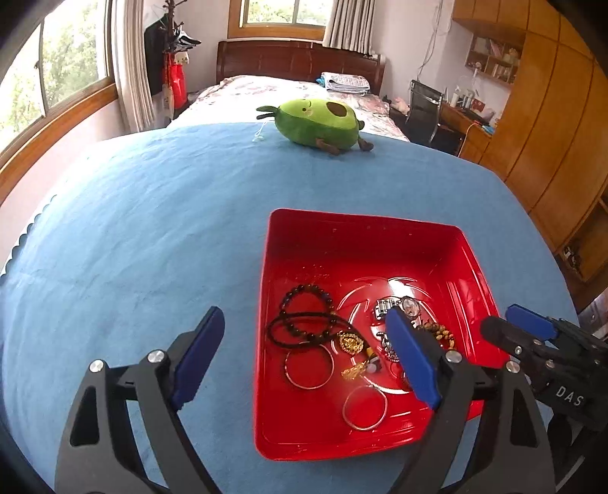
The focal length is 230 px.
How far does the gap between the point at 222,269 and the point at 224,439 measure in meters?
0.192

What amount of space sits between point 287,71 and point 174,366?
2712mm

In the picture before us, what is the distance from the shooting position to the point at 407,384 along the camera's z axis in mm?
204

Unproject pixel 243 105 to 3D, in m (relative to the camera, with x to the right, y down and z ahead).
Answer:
(-0.461, -1.090, 1.476)

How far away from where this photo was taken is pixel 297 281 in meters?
0.273

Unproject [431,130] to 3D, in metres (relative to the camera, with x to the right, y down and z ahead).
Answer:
(1.173, -1.105, 1.732)

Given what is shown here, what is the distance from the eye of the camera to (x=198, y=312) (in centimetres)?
23.2

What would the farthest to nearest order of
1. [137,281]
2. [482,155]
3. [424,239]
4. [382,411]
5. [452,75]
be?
[452,75] > [482,155] > [424,239] > [137,281] > [382,411]

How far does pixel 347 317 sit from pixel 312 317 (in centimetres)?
4.0

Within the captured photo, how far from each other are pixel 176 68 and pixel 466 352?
8.076 ft

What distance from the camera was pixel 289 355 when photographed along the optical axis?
0.217 m

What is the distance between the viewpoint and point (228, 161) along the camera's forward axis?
417 millimetres

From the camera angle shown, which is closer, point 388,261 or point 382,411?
point 382,411

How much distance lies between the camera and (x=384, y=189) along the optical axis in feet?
1.343

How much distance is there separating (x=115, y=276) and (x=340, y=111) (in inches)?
20.13

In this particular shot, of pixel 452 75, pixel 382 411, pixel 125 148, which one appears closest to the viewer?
pixel 382 411

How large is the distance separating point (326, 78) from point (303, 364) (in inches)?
91.52

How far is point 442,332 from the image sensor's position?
0.773 feet

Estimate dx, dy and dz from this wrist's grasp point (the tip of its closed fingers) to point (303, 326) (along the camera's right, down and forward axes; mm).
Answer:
(-1, 47, 108)

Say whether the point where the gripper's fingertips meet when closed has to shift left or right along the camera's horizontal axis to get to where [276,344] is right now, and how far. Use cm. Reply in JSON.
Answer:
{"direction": "left", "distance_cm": 2.7}

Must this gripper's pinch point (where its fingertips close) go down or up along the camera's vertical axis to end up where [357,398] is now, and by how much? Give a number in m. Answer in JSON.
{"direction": "down", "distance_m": 0.112}

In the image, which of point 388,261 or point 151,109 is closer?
point 388,261

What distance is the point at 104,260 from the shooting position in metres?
0.249

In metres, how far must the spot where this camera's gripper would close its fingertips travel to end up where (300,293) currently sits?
0.133

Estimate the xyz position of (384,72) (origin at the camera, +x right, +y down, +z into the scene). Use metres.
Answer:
(0.919, -2.033, 1.991)

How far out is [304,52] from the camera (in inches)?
70.62

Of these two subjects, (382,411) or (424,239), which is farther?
(424,239)
